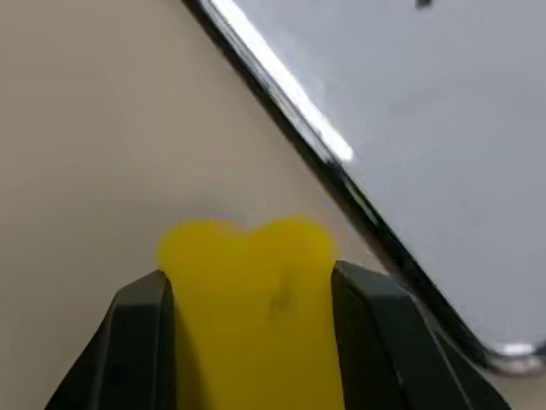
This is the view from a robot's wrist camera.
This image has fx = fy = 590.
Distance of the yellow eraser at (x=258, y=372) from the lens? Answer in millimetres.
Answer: The depth is 86 mm.
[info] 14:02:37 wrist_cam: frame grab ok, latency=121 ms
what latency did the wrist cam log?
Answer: 121 ms
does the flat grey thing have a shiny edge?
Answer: yes, it does
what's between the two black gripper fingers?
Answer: a yellow object
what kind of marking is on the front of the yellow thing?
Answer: a faint dark smudge
